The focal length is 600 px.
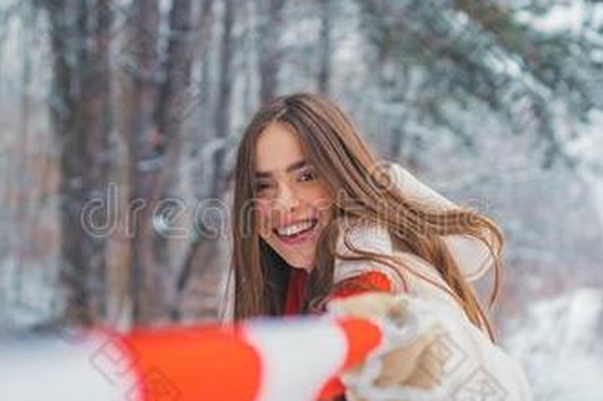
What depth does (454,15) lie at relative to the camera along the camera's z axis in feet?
20.2

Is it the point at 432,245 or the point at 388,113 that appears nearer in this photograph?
the point at 432,245

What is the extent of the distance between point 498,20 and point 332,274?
4185mm

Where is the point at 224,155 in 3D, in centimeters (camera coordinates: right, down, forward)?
(-89, -52, 694)

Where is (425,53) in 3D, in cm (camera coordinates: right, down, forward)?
(138, -164, 675)

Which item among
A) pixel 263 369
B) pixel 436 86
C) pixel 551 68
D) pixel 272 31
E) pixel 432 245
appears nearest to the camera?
pixel 263 369

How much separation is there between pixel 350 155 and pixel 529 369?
20.4 ft

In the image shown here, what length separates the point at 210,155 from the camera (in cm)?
732

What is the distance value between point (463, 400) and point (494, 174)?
720cm

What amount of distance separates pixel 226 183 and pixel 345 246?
4.78 metres

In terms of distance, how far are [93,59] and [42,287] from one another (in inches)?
579

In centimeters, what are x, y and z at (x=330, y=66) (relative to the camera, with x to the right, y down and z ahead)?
(59, -274, 1234)

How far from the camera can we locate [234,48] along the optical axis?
9.84 meters

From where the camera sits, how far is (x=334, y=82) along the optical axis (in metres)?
15.4

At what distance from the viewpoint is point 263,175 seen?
1.79 metres

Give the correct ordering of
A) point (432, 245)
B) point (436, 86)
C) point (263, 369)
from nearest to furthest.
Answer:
1. point (263, 369)
2. point (432, 245)
3. point (436, 86)

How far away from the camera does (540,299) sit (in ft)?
43.8

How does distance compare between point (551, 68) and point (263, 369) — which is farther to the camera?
point (551, 68)

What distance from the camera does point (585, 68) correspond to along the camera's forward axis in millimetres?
5129

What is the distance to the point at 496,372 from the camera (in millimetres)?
1099

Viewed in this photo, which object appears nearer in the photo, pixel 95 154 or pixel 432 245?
pixel 432 245

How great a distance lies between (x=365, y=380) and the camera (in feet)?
3.26

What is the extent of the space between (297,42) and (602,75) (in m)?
6.26
